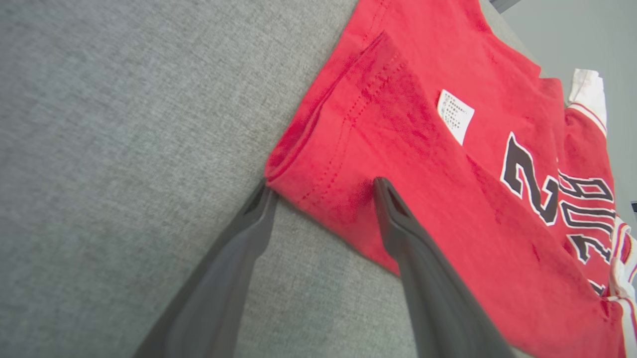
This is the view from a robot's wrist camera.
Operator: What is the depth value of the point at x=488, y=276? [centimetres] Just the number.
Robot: 13.8
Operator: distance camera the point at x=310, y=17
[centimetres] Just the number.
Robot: 12.1
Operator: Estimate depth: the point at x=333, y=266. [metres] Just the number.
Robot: 0.104
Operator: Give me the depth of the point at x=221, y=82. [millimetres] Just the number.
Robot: 96
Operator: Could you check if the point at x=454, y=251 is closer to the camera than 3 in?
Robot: no
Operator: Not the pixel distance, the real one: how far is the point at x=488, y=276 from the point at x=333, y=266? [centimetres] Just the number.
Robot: 10.2
